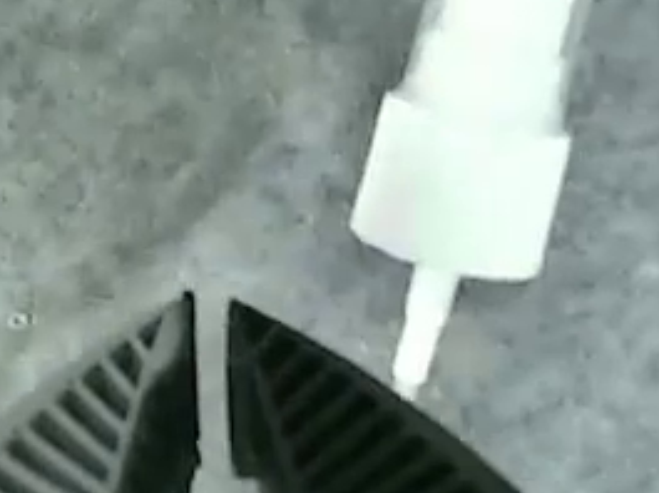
Of pixel <123, 240> and pixel <118, 454>, the one nearer the lens is pixel <118, 454>.
For pixel <578, 26> versus pixel <33, 424>, the deeper object is pixel <578, 26>.
Between pixel <123, 240> and pixel <605, 327>, the distance is 64 millimetres.
Seen from the camera, pixel <605, 327> lies at a depth of 147 millimetres.
The camera sees pixel <590, 202> at a depth of 141 millimetres.
